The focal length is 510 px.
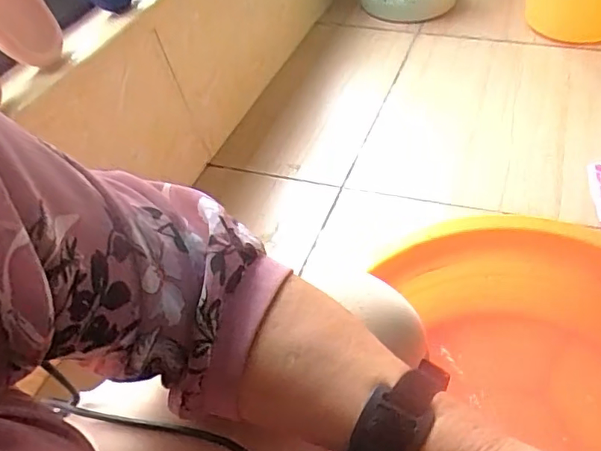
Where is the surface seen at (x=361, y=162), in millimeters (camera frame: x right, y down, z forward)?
(128, -124, 1030)

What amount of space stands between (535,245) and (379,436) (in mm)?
492

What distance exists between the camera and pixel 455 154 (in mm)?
1003

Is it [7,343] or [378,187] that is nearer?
[7,343]

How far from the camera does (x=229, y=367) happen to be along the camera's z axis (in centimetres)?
29.5

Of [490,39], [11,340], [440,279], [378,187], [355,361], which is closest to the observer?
[11,340]

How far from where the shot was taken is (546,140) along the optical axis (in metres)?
0.955

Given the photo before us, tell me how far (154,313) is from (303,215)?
790 mm

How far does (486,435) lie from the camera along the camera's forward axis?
24.0 cm

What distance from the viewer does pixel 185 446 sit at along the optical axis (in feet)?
1.124

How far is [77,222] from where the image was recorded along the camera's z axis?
0.798ft

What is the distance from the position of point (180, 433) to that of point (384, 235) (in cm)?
71.7

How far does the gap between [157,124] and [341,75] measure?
62.7 cm

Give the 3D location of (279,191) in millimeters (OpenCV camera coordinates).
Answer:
(-33, -64, 1047)

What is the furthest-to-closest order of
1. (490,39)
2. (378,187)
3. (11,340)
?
1. (490,39)
2. (378,187)
3. (11,340)

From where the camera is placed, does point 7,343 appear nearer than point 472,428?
Yes

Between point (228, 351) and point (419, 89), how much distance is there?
105.1 cm

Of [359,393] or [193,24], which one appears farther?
[193,24]

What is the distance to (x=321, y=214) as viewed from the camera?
3.424 ft

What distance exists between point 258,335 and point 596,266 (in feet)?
1.744

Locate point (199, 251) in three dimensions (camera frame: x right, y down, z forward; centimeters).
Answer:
(-5.5, 1.6, 30.9)

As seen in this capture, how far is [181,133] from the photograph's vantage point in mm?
1032

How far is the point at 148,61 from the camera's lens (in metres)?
0.930
